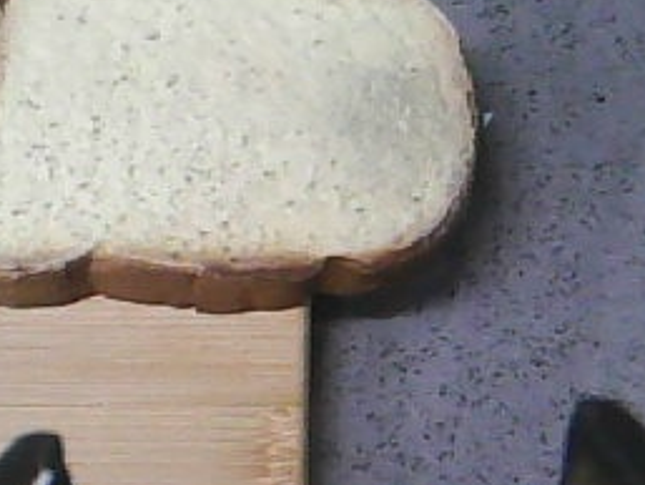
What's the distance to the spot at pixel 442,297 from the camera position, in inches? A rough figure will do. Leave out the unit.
13

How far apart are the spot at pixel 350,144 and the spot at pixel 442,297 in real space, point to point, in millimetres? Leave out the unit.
49

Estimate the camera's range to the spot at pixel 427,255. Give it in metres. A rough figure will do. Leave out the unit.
0.31

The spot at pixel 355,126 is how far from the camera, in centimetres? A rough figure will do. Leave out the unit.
33

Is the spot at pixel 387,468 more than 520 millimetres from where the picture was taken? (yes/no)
no

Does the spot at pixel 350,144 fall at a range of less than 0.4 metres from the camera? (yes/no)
yes

